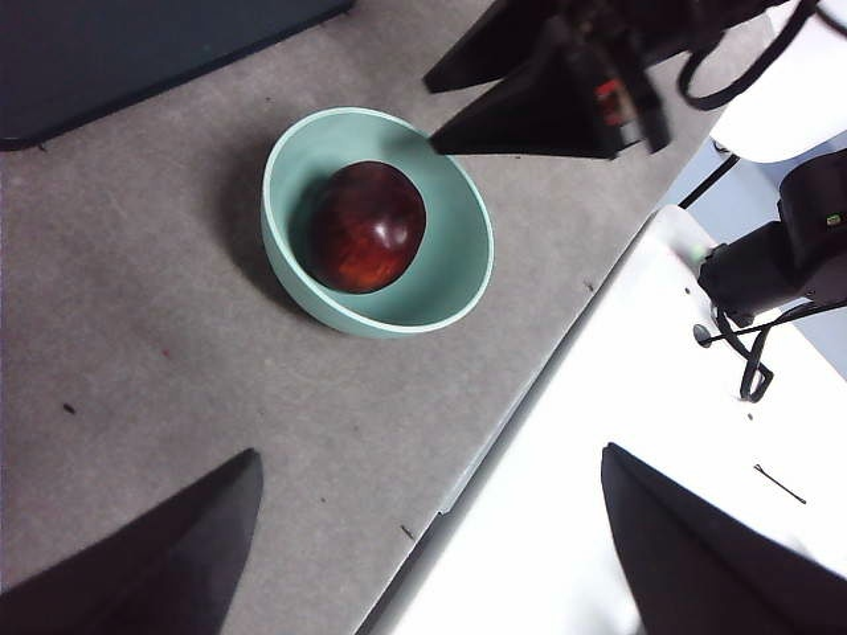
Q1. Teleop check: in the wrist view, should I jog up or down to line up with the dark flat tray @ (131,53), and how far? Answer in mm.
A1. Up 90 millimetres

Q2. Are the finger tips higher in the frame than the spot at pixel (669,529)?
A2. Yes

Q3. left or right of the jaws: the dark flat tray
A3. Left

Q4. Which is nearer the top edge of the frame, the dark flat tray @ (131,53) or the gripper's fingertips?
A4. The dark flat tray @ (131,53)

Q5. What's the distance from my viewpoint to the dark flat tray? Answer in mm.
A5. Approximately 308 millimetres

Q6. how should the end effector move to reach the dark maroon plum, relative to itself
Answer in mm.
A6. Left 32 millimetres, then up 13 millimetres, then forward 173 millimetres

